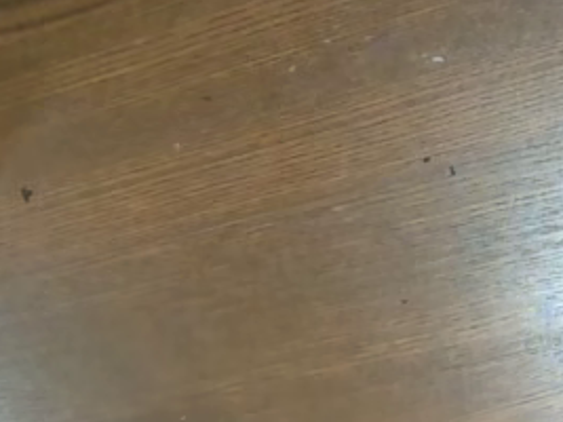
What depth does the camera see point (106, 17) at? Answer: approx. 257 millimetres
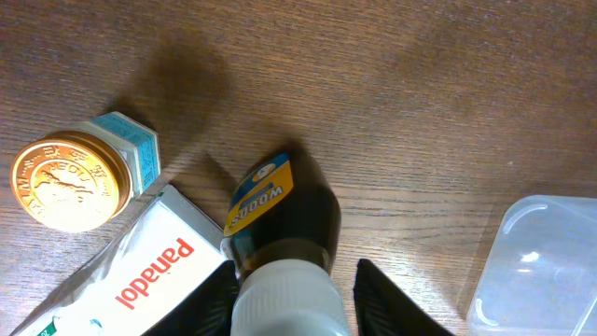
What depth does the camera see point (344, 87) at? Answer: approx. 162 millimetres
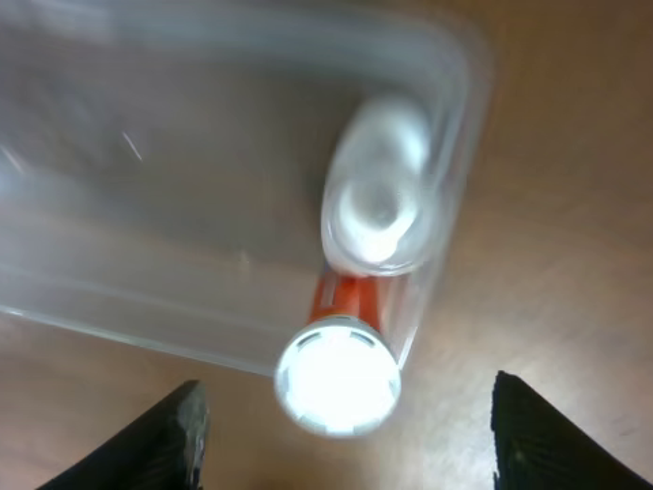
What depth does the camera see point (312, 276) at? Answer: approx. 274 millimetres
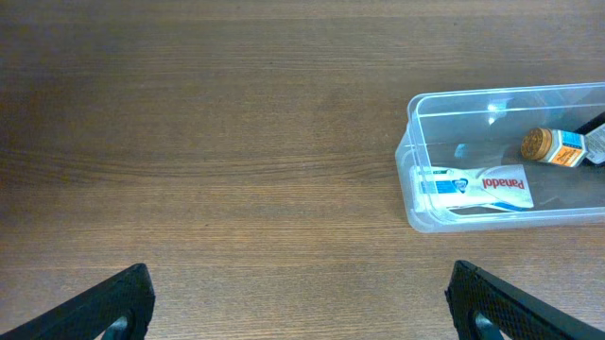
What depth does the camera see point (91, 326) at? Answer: approx. 68 millimetres
